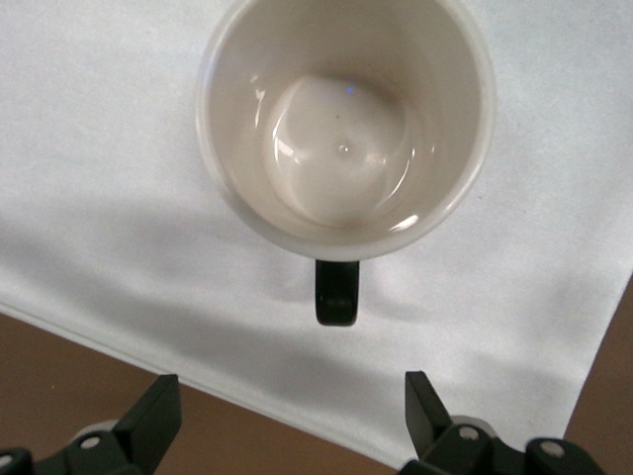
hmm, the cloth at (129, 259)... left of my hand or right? Looks like left.
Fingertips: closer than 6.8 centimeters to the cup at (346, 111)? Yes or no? no
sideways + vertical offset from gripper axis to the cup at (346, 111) Go 2.6 centimeters to the right and 12.2 centimeters up.
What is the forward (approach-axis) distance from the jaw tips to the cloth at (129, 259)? About 5.5 centimeters.
